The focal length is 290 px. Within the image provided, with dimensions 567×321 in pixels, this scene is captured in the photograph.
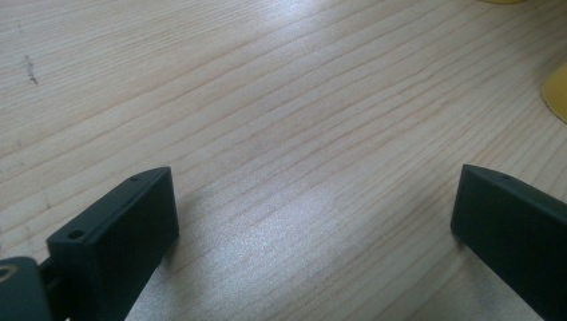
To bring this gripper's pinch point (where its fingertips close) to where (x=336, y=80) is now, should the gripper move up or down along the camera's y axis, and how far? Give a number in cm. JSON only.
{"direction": "up", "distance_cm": 4.1}

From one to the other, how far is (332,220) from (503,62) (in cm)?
11.0

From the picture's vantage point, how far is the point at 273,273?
0.303 feet

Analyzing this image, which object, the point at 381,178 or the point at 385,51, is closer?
the point at 381,178

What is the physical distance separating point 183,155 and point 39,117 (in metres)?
0.065

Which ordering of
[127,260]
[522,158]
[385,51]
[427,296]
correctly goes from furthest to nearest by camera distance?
[385,51] → [522,158] → [427,296] → [127,260]

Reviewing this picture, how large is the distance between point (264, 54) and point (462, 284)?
0.385 feet

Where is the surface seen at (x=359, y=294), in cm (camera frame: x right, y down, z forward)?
(2.4, 4.2, 9.0)

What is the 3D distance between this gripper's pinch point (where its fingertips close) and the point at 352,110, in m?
0.033

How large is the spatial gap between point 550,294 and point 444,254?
0.112 feet

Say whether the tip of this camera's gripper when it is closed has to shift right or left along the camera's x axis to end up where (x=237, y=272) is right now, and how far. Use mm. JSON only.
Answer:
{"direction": "left", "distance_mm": 25}

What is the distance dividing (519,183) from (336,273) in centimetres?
5.6

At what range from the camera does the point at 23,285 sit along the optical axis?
0.160 ft

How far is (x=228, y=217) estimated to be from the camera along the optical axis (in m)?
0.100

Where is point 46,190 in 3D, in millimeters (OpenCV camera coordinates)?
(-86, 11, 104)

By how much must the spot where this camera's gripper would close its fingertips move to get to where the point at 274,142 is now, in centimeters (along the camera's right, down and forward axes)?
(-1.4, -1.3, 0.1)

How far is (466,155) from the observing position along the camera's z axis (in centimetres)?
11.0

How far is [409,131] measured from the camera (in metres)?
0.115

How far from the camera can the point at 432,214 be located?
0.100 metres

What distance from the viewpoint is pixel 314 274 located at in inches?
3.63

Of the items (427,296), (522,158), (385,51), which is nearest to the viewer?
(427,296)

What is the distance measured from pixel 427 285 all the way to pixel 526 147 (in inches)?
2.73

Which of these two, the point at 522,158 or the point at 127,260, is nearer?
the point at 127,260

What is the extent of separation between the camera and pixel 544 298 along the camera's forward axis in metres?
0.062

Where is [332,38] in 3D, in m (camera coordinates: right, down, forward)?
(0.023, -0.058, 0.137)

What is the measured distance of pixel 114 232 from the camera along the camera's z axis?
60mm

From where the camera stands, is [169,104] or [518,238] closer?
[518,238]
